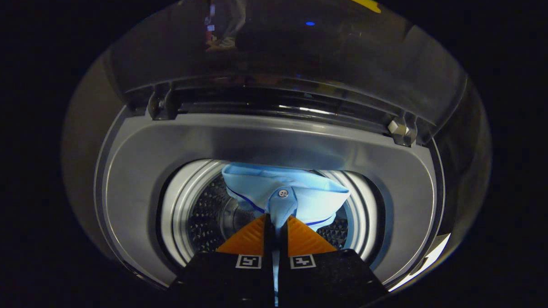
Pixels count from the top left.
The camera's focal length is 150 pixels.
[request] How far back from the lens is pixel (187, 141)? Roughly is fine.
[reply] approx. 105 millimeters
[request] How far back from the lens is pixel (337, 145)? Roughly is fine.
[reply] approx. 103 millimeters
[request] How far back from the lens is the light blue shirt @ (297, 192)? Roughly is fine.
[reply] approx. 136 millimeters
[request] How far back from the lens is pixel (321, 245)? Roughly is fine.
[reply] approx. 80 millimeters
